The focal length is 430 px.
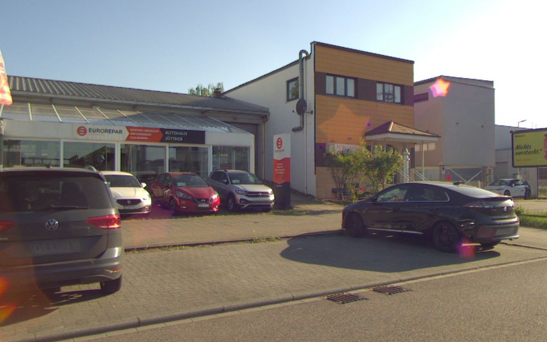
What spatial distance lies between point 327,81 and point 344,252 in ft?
72.1

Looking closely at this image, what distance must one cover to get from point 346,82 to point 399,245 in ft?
58.5

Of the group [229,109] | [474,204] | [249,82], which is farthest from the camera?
[249,82]

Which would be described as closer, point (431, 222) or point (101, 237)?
point (101, 237)

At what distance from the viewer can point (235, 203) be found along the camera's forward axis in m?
16.3

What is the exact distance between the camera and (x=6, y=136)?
16120 mm

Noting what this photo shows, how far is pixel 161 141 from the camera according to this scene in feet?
62.7

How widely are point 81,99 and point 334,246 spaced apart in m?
18.6

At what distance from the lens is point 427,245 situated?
9.94 m

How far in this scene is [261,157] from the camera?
95.7ft

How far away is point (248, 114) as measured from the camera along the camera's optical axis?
28761mm

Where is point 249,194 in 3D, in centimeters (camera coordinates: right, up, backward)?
(-92, -86, -1653)

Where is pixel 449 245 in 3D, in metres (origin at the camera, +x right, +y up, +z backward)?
(3.67, -1.48, -9.00)

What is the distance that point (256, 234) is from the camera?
10777mm

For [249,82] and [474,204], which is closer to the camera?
[474,204]

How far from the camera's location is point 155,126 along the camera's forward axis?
18.9m

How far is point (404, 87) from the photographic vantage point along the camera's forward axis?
2828 cm

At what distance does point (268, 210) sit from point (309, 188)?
7.73 meters

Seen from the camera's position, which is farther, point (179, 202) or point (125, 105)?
point (125, 105)

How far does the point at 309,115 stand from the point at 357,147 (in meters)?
4.19

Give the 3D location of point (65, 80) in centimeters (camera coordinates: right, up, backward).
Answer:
(-1447, 602, -2952)

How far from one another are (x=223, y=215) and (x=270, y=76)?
1511cm

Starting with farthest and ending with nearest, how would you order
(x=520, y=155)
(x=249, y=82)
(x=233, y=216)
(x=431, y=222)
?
(x=520, y=155), (x=249, y=82), (x=233, y=216), (x=431, y=222)
